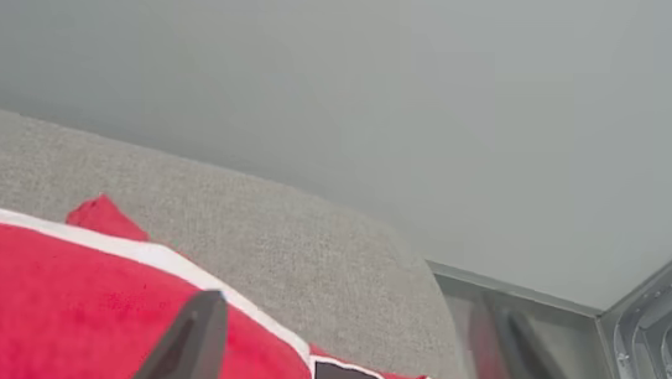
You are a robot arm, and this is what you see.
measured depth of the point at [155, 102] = 0.620 m.
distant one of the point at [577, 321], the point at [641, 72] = The point at [577, 321].
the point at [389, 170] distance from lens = 0.676 m.
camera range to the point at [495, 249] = 0.769 m.
